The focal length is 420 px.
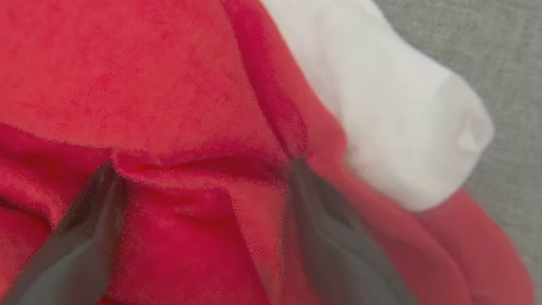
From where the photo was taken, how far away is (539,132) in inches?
5.12

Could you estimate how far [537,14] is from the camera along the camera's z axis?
0.439ft

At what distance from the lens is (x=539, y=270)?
4.97 inches

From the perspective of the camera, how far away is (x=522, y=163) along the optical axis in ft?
0.424

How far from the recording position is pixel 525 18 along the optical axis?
13.4cm

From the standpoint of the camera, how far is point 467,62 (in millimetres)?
133

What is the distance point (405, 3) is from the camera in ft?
0.444
